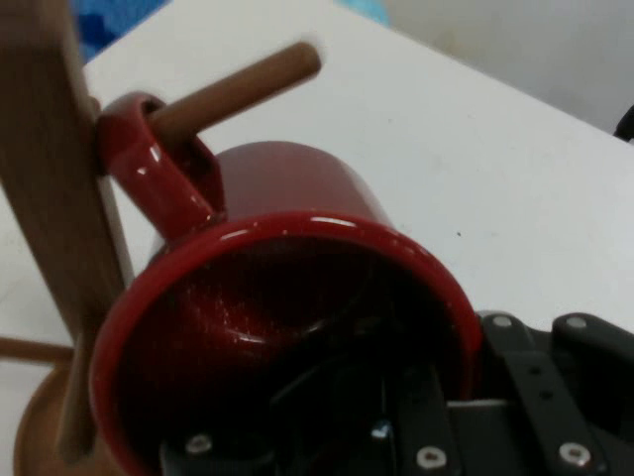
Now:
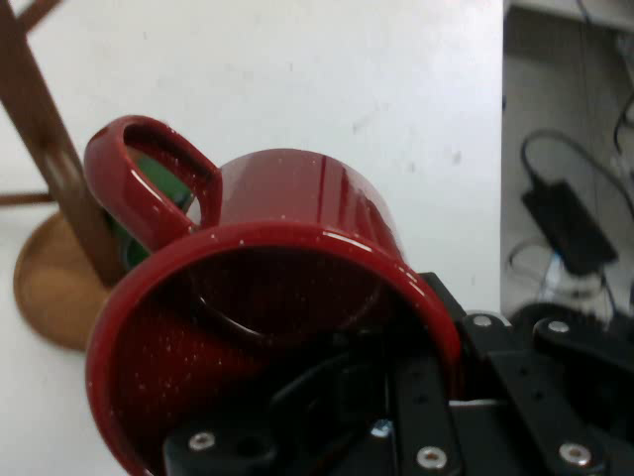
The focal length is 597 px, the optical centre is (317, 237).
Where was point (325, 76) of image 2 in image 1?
[505, 255]
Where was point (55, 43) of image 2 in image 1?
hidden
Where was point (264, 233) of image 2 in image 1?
moved
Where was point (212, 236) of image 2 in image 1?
moved
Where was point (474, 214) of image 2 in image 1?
out of view
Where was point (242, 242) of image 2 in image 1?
moved
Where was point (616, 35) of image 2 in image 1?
out of view
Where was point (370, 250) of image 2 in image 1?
moved
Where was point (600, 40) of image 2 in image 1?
out of view
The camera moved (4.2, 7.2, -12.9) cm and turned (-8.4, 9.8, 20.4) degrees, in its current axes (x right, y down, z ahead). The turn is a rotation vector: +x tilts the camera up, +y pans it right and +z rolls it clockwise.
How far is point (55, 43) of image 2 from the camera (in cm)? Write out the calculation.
Same point in image 1: hidden, so can't triangulate
Estimated depth ≈ 59.5 cm
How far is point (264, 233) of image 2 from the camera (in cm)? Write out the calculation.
Same point in image 1: it moved, so can't triangulate
Estimated depth ≈ 12.8 cm
